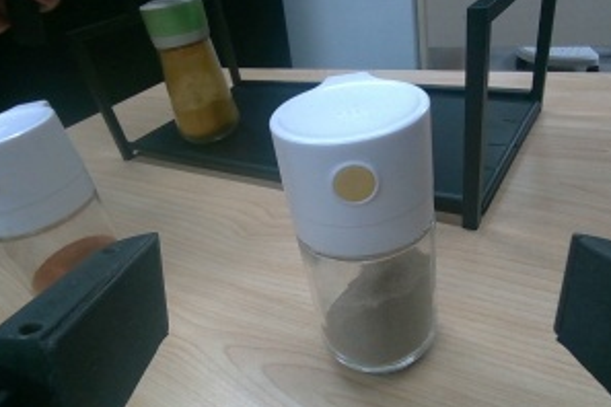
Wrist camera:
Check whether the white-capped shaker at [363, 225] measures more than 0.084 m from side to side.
no
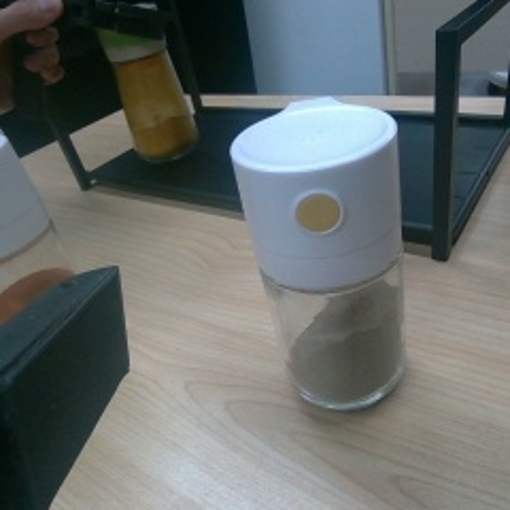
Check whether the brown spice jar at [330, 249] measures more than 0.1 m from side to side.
no
